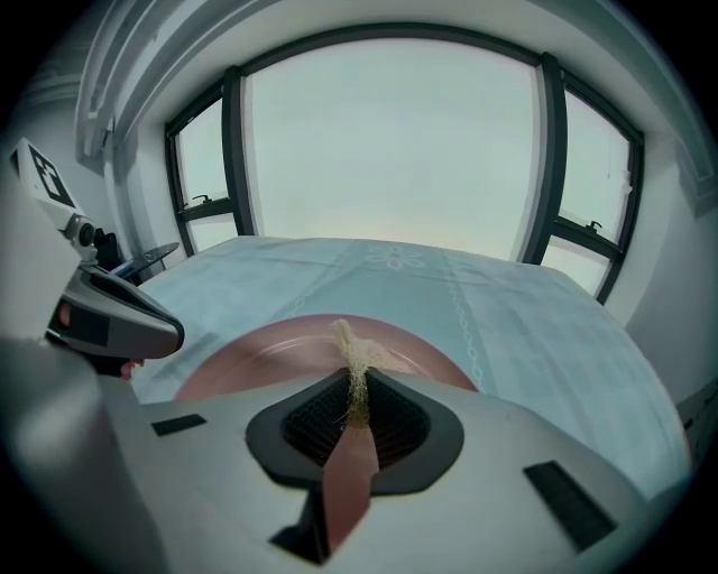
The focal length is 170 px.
[request] What's the depth of the point at [493, 204] in this frame?
[reply] approx. 65.1cm
[request] In this image, is the point at [296, 164] over 130cm away from the camera? True or false?
[reply] false
[request] Depth estimate for the point at [485, 246], please.
[reply] approx. 76.4cm
[request] Find the real distance, not the image one, between the point at [305, 349] and the point at [296, 164].
[reply] approx. 98.4cm
[request] Tell me the distance between the camera and the point at [499, 306].
[reply] approx. 24.8cm
[request] I'm trying to figure out how much farther back the point at [233, 210] is than the point at [353, 158]. Any idea?
[reply] approx. 15.5cm
[request] How far apart, point to point, are the point at [493, 204] and the point at [233, 210]?
[reply] approx. 145.0cm
